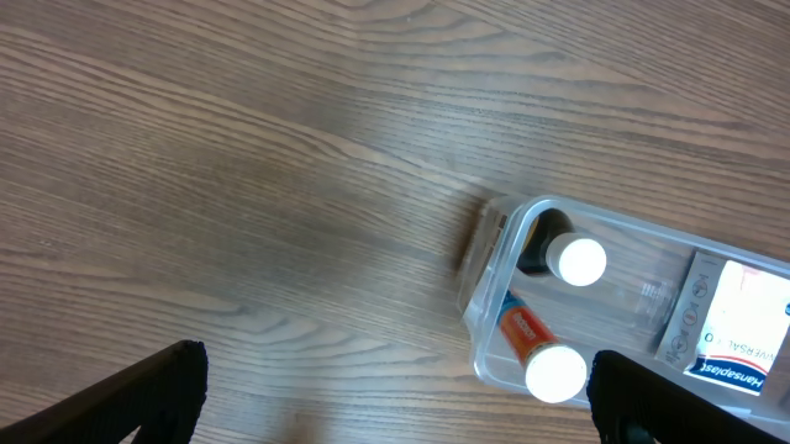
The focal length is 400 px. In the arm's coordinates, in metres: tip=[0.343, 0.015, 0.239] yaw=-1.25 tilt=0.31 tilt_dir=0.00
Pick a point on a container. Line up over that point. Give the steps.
Container: pixel (610, 315)
Going straight down, the gripper lands at: (365, 216)
Gap right in the image: about 0.229 m
Gap up in the image: about -0.096 m
Image right, in the arm's axes = (cos(yaw), sin(yaw)) = (cos(-1.25), sin(-1.25)) = (0.315, -0.949)
Image up, in the arm's axes = (-sin(yaw), cos(yaw)) = (0.949, 0.315)
Move = gap right * image right + gap up * image up = 0.229 * (0.315, -0.949) + (-0.096) * (0.949, 0.315) = (-0.019, -0.248) m
Target = tip + move = (0.343, 0.015) + (-0.019, -0.248) = (0.324, -0.233) m
Distance to move = sqrt((-0.019)^2 + (-0.248)^2) = 0.249 m
Lined up before the move (within 0.02 m)? 0.249 >= 0.02, so no
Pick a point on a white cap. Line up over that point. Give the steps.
White cap: pixel (574, 253)
Going straight down, the gripper lands at: (365, 216)
Gap right in the image: about 0.120 m
Gap up in the image: about -0.006 m
Image right, in the arm's axes = (cos(yaw), sin(yaw)) = (cos(-1.25), sin(-1.25)) = (0.315, -0.949)
Image up, in the arm's axes = (-sin(yaw), cos(yaw)) = (0.949, 0.315)
Move = gap right * image right + gap up * image up = 0.120 * (0.315, -0.949) + (-0.006) * (0.949, 0.315) = (0.032, -0.116) m
Target = tip + move = (0.343, 0.015) + (0.032, -0.116) = (0.375, -0.101) m
Distance to move = sqrt(0.032^2 + (-0.116)^2) = 0.120 m
Lined up before the move (within 0.02 m)? 0.120 >= 0.02, so no
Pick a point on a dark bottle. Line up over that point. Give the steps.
Dark bottle: pixel (552, 223)
Going straight down, the gripper lands at: (365, 216)
Gap right in the image: about 0.128 m
Gap up in the image: about 0.004 m
Image right, in the arm's axes = (cos(yaw), sin(yaw)) = (cos(-1.25), sin(-1.25)) = (0.315, -0.949)
Image up, in the arm's axes = (-sin(yaw), cos(yaw)) = (0.949, 0.315)
Move = gap right * image right + gap up * image up = 0.128 * (0.315, -0.949) + 0.004 * (0.949, 0.315) = (0.044, -0.120) m
Target = tip + move = (0.343, 0.015) + (0.044, -0.120) = (0.387, -0.105) m
Distance to move = sqrt(0.044^2 + (-0.120)^2) = 0.128 m
Lined up before the move (within 0.02 m)? 0.128 >= 0.02, so no
